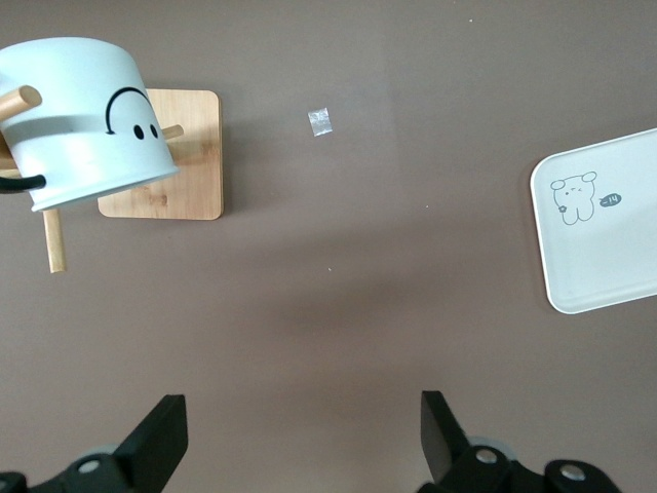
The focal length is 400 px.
Prompt: Find the depth of the white mug. Tell me briefly.
Response: The depth is 9.0 inches.

Prompt: Does the TCP fall short of the small white scrap seen at (x=318, y=117) after 30 inches along its heading?
Response: Nope.

Prompt: sideways offset the white mug vs gripper
Tell me briefly.
Response: Approximately 5.1 inches left.

Prompt: From the end effector's own viewpoint, up or down to point at the white mug? Tell me briefly.
Response: Go up to aim at the white mug.

